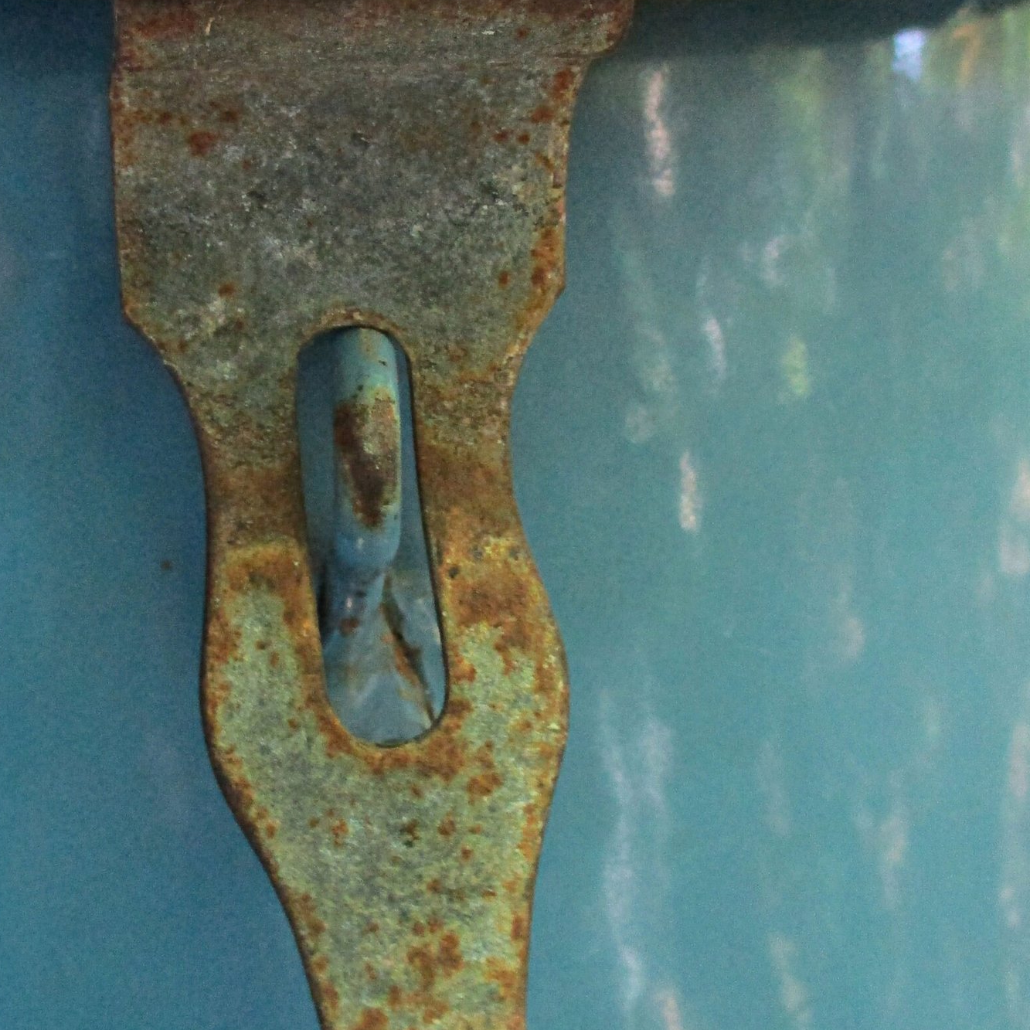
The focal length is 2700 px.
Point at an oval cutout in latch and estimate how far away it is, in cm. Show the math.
Position in the image: (368, 536)
Edges: (344, 329), (392, 744)
Apparent span = √((392 - 344)² + (744 - 329)²) = 418 px
Physical span ≈ 2.9 cm
Distance = focal length × physical span / apparent span = 2700 × 2.9 / 418 = 18.7 cm
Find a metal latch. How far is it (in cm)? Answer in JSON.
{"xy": [413, 220], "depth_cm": 17.7}
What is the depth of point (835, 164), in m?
0.20
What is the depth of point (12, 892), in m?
0.19
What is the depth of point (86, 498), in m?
0.19
